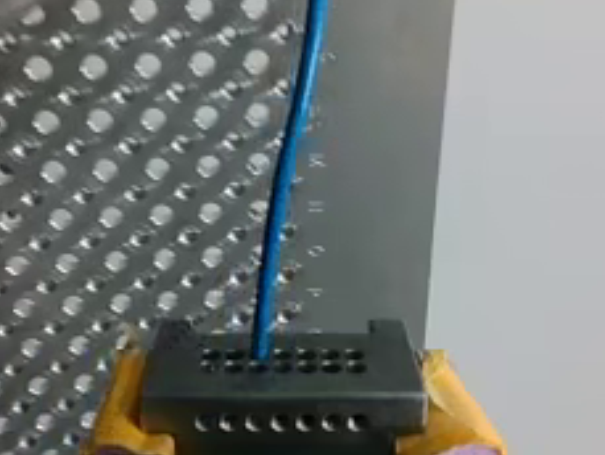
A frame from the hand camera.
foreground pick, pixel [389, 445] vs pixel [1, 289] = Pixel [389, 445].
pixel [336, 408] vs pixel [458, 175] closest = Pixel [336, 408].
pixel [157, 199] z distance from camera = 12.4 inches.
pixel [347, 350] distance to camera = 4.9 inches.
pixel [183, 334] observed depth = 5.1 inches.
